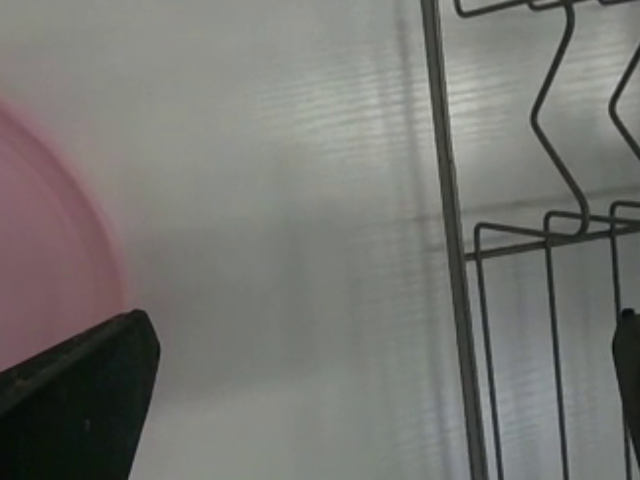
**Depth to the prongs located at (615,103), please. Give it in centimetres. Round it.**
32 cm

**Taking depth into account, what's the distance between the prongs located at (615,103) and the spot at (518,111)? Give it in centimetres. Round it.**
4 cm

**Looking at this photo, what's the depth of the spot at (518,111)? Give it in centimetres. Round it.**
32 cm

**At what distance from the camera does the spot at (313,263) appear? Give it in centimetres. Round it.**
32 cm

**What distance separates the spot at (382,255) from the camera? Give it in centimetres. Round it.**
33 cm

**Looking at this photo, what's the depth of the spot at (575,131)? Give it in centimetres. Round it.**
33 cm

**Say the depth of the spot at (447,76). Give it in centimetres. Round it.**
32 cm

**Between the spot at (313,263) and the spot at (10,99), how far is it? Give it in centimetres. Round it.**
13 cm

